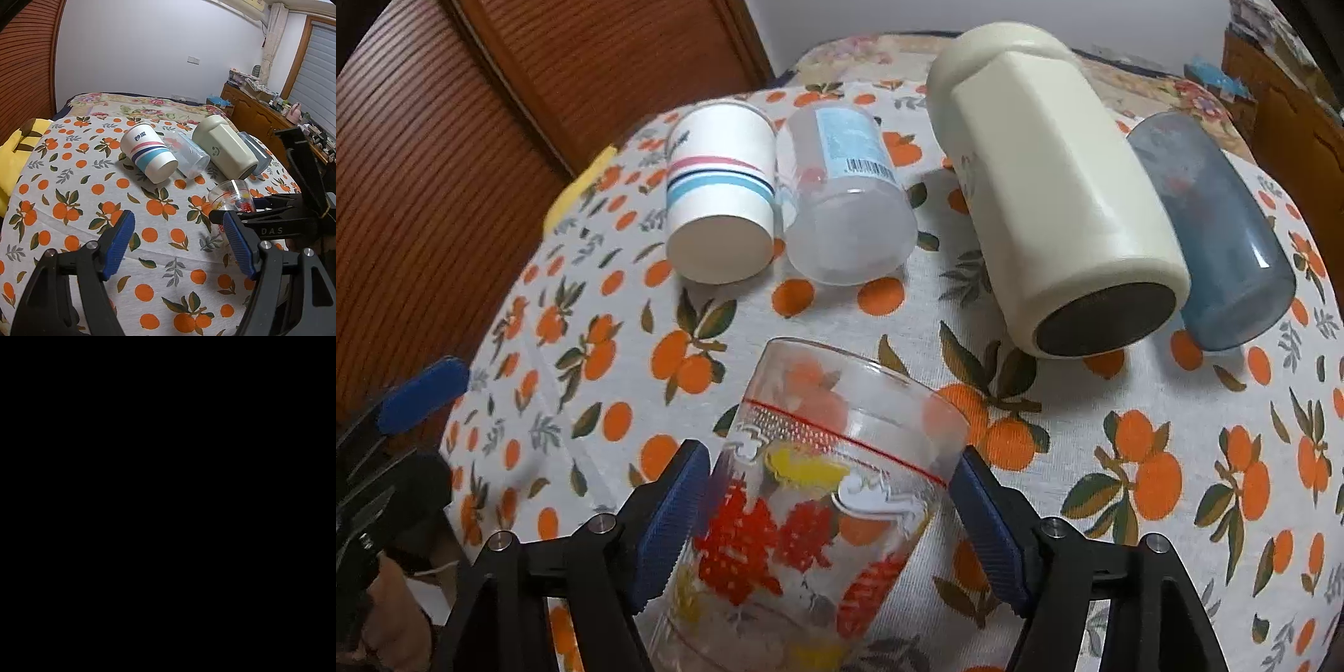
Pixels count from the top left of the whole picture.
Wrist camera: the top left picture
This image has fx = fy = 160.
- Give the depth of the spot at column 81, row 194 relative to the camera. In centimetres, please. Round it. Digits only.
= 21
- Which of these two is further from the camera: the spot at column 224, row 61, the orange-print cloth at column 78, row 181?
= spot at column 224, row 61
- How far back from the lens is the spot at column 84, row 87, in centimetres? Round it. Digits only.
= 172
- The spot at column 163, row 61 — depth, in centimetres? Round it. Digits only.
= 175
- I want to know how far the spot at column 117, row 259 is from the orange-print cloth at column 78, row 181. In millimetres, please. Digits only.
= 188
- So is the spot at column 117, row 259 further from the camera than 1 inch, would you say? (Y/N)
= Y.
